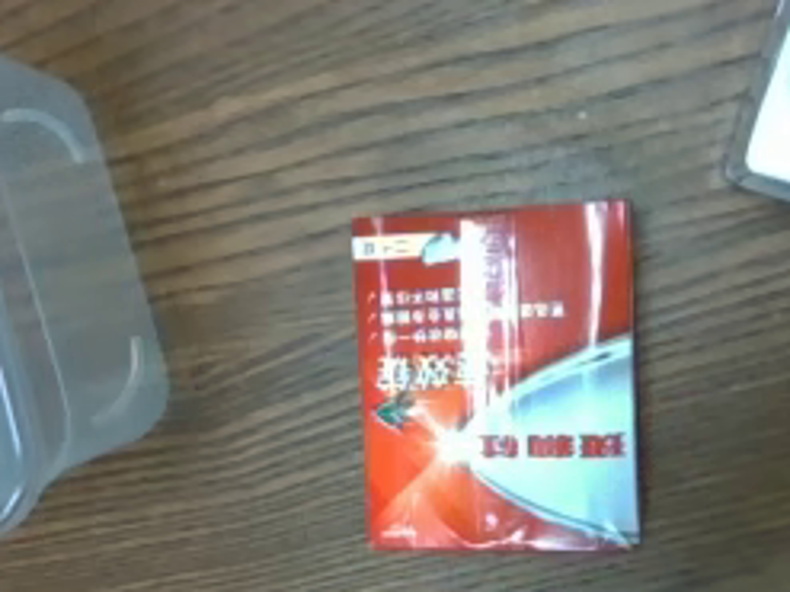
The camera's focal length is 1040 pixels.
Operator: Would the red box at (490, 289) make it through a 10 cm-wide passage?
[1] Yes
[2] No
Robot: 1
